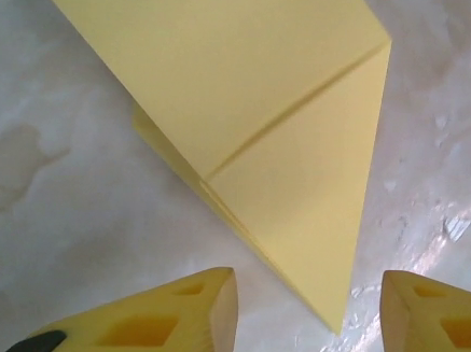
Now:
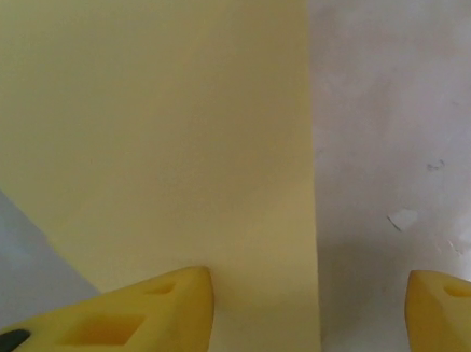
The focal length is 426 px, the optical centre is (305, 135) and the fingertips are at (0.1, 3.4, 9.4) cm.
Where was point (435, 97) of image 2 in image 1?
[403, 126]
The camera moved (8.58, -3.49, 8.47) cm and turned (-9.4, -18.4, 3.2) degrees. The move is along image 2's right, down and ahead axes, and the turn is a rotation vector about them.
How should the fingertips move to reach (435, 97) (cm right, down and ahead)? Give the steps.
In image 1: (403, 126)
Lens distortion: small
With the camera's turn undone = (403, 126) rotated by (9.4, 18.4, -3.2) degrees = (566, 37)
Disparity in x = 566 − 435 = 131 px
Pixels from centre = 566 − 305 = 261 px
Depth = (focal length × move right − pixels from centre × move ahead) ÷ disparity = (426 × 8.58 − 261 × 8.47) ÷ 131 = (3655.08 − 2210.67) ÷ 131 = 1444.41 ÷ 131 = 11.0 cm
Right of the camera = (x − centre x) × depth ÷ focal length = (435 − 305) × 11.0 ÷ 426 = 3.4 cm
Down from the camera = (y − centre y) × depth ÷ focal length = (97 − 135) × 11.0 ÷ 426 = -1.0 cm
Offset = (right, down, depth) − fingertips = (3.4, -1.0, 11.0) − (0.1, 3.4, 9.4) = (3.3, -4.4, 1.6) cm
Between the fingers? no
